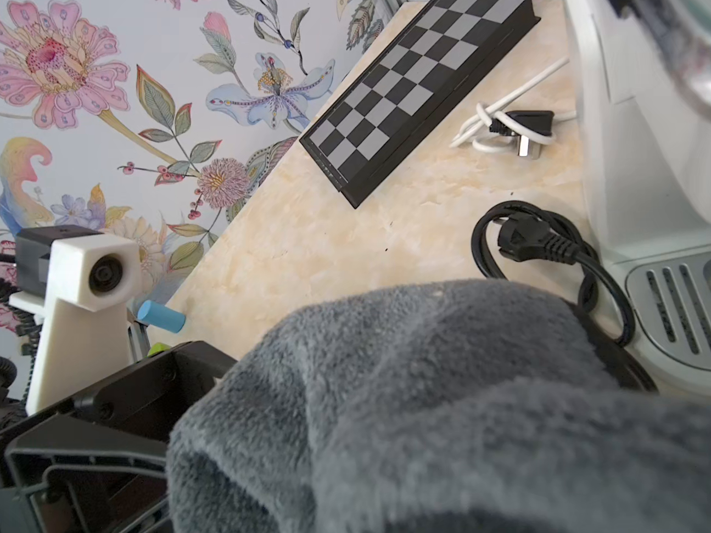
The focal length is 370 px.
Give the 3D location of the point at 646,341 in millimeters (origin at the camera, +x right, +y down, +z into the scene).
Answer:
(187, 45, 226)

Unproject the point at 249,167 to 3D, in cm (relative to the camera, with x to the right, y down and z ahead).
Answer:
(-19.5, -17.1, 69.7)

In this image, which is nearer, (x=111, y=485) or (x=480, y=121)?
(x=111, y=485)

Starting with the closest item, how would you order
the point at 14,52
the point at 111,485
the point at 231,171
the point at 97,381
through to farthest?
the point at 111,485
the point at 97,381
the point at 14,52
the point at 231,171

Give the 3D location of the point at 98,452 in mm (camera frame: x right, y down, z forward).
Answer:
(-101, 69, 153)

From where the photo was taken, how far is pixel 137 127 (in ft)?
1.904

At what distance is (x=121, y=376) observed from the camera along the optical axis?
0.205 m

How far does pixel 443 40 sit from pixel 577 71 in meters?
0.336

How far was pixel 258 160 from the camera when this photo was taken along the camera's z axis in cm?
70.0

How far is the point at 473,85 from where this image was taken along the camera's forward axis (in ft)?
1.456

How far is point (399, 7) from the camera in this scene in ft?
2.261

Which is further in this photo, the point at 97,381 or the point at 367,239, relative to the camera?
the point at 367,239

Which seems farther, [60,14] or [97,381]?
[60,14]

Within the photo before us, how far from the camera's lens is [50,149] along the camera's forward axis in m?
0.538

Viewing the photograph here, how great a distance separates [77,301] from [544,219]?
0.312m

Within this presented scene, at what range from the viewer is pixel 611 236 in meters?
0.243

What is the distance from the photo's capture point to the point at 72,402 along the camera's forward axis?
0.648 ft

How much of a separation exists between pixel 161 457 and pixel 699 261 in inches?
12.53

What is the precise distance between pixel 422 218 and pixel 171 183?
454 millimetres

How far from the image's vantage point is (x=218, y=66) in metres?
0.603

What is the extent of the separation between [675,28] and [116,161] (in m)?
0.673

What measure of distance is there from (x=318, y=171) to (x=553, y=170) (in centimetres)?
33.9

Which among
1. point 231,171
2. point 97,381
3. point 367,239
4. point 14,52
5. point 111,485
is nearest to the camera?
point 111,485
